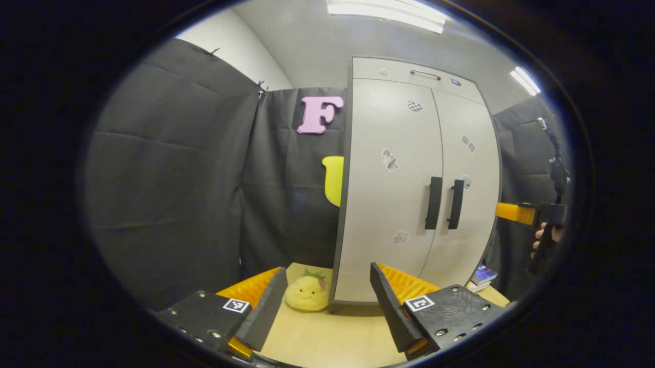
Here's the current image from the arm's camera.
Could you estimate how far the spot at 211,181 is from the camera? The camera is 676 millimetres from the spot at 211,181.
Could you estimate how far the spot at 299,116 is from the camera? The camera is 864 millimetres from the spot at 299,116.
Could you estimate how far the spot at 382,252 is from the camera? The camera is 371 millimetres from the spot at 382,252.
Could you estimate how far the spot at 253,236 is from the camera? The camera is 840 millimetres from the spot at 253,236.
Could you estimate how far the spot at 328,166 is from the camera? The camera is 761 millimetres from the spot at 328,166.
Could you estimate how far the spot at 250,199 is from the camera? The camera is 852 millimetres from the spot at 250,199.
